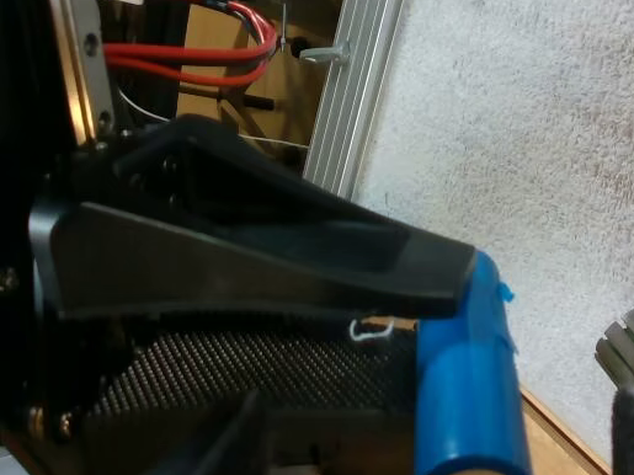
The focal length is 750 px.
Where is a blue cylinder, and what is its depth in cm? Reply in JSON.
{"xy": [472, 447], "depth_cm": 11.4}
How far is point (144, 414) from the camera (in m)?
0.15
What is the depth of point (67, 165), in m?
0.14
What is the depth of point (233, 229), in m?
0.14
